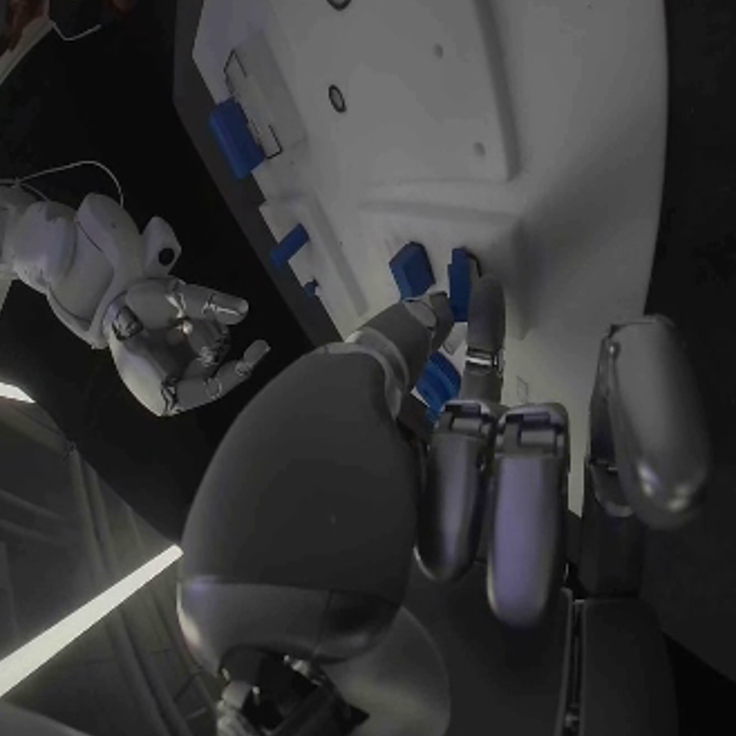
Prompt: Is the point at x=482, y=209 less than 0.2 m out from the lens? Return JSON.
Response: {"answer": true}

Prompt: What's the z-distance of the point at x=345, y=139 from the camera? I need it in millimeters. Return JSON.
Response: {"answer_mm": 145}

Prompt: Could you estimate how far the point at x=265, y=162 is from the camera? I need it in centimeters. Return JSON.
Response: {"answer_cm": 26.9}

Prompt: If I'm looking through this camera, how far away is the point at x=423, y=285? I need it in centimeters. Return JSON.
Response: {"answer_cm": 15.8}

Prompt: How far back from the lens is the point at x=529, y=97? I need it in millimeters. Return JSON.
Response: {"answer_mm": 71}

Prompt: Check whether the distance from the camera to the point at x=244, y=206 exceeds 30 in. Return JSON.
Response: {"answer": false}

